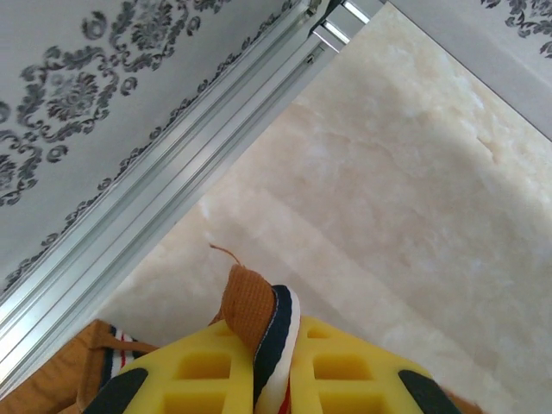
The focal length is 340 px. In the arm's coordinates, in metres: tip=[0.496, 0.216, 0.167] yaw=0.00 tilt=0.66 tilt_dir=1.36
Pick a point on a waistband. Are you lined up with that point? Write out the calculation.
Waistband: pixel (246, 302)
Spot straight below the gripper: (273, 333)
Error right in the image ≈ -0.009 m
Error up in the image ≈ 0.010 m
Image right, in the arm's axes = (cos(yaw), sin(yaw)) = (cos(0.00), sin(0.00)) = (1.000, 0.000)
Image up, in the arm's axes = (-sin(yaw), cos(yaw)) = (0.000, 1.000)
Move = error right * image right + error up * image up = -0.009 * (1.000, 0.000) + 0.010 * (0.000, 1.000) = (-0.009, 0.010) m
Target = tip + move = (0.496, 0.216) + (-0.009, 0.010) = (0.487, 0.226) m
Length of the move = sqrt((-0.009)^2 + 0.010^2) = 0.013 m
Lined up (within 0.02 m)? 0.013 < 0.02, so yes
